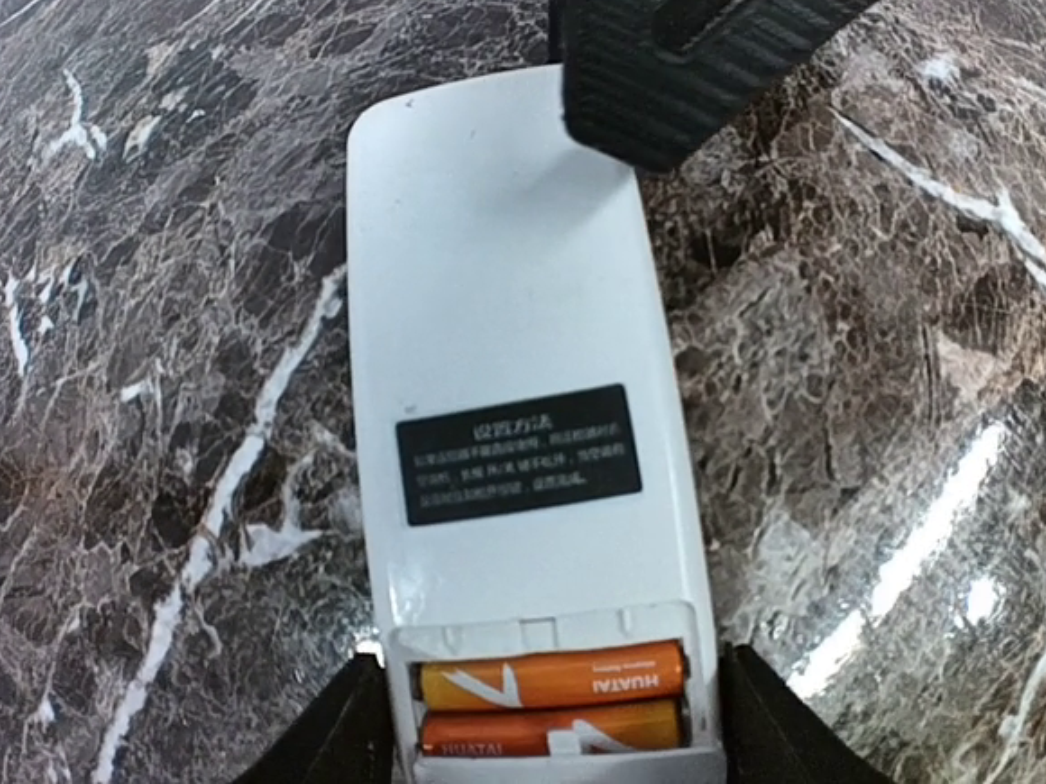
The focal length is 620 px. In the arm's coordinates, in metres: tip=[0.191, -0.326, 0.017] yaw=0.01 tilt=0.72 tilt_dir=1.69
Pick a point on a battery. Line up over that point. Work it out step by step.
Battery: pixel (554, 680)
Spot straight below the gripper: (556, 681)
Offset right in the picture ≈ 0.001 m
Offset up in the picture ≈ 0.003 m
Picture right, in the arm's axes = (cos(yaw), sin(yaw)) = (cos(0.01), sin(0.01)) = (1.000, 0.010)
Picture up, in the arm's axes = (-sin(yaw), cos(yaw)) = (-0.010, 1.000)
Move = offset right · picture right + offset up · picture up = 0.001 · (1.000, 0.010) + 0.003 · (-0.010, 1.000) = (0.001, 0.003) m
New position = tip + move = (0.191, -0.326) + (0.001, 0.003) = (0.192, -0.323) m
Length of the move = √(0.001² + 0.003²) = 0.003 m
Lined up to begin with (within 0.02 m)? 0.003 < 0.02, so yes
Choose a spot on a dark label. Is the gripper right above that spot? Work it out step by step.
Dark label: pixel (563, 449)
Spot straight below the gripper: (556, 681)
Offset right in the picture ≈ 0.002 m
Offset up in the picture ≈ 0.038 m
Picture right, in the arm's axes = (cos(yaw), sin(yaw)) = (cos(0.01), sin(0.01)) = (1.000, 0.010)
Picture up, in the arm's axes = (-sin(yaw), cos(yaw)) = (-0.010, 1.000)
Move = offset right · picture right + offset up · picture up = 0.002 · (1.000, 0.010) + 0.038 · (-0.010, 1.000) = (0.002, 0.038) m
New position = tip + move = (0.191, -0.326) + (0.002, 0.038) = (0.193, -0.288) m
Length of the move = √(0.002² + 0.038²) = 0.038 m
Lined up (within 0.02 m)? 0.038 ≥ 0.02, so no
